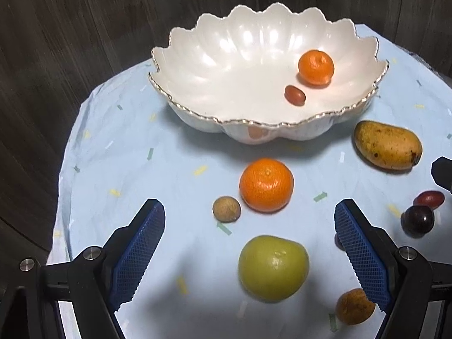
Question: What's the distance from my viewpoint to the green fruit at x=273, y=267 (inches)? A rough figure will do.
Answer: The camera is 5 in from the green fruit at x=273, y=267.

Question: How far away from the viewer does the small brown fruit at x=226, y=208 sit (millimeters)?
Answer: 196 mm.

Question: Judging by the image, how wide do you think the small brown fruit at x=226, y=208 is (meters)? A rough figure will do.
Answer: About 0.02 m.

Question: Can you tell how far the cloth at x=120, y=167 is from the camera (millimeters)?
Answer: Close to 248 mm.

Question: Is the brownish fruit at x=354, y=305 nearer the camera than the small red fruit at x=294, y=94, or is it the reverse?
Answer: The brownish fruit, it seems.

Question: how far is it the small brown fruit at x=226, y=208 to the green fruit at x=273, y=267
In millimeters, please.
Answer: Estimated: 71 mm.

